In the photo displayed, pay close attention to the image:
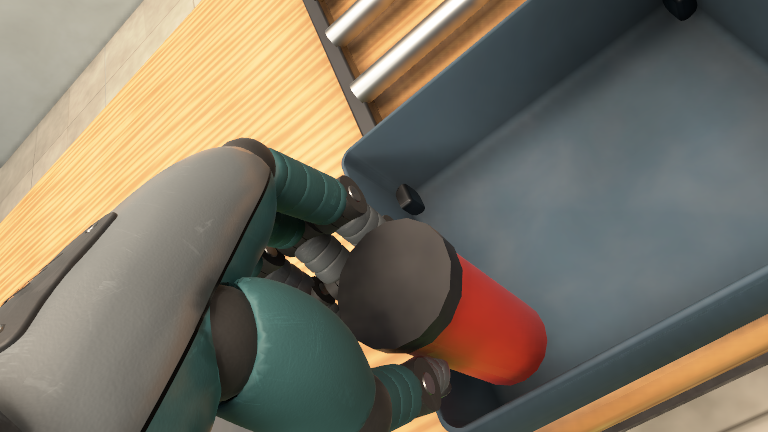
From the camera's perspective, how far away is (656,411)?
28.51 inches

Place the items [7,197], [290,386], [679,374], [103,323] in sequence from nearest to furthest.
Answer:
[103,323], [290,386], [679,374], [7,197]

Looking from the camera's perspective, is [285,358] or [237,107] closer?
[285,358]

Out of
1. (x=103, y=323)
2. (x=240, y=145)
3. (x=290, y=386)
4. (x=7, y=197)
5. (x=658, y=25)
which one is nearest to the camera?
(x=103, y=323)

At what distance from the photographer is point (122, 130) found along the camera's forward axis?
730 millimetres

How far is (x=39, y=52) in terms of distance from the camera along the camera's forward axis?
315.1 centimetres

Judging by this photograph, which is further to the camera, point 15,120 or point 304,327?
point 15,120

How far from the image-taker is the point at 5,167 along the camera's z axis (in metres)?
3.616

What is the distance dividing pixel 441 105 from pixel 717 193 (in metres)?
0.156

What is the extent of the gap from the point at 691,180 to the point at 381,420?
0.232 meters

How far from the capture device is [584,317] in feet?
0.922

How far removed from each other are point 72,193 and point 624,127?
29.83 inches

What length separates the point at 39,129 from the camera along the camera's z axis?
11.335 ft

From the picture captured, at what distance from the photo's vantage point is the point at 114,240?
0.095 metres

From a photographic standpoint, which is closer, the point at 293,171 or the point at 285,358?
the point at 285,358

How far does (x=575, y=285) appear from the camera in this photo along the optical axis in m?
0.289

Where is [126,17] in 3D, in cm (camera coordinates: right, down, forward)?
(-158.8, -122.4, 315.8)

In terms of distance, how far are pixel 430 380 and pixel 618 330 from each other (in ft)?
0.507

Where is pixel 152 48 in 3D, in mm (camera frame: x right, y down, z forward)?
(-1258, -911, 2784)

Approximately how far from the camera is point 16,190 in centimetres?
331.6

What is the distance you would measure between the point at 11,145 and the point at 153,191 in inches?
170.11

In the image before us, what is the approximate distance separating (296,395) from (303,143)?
0.398 meters

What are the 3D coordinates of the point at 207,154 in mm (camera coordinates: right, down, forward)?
(-43, -15, 126)
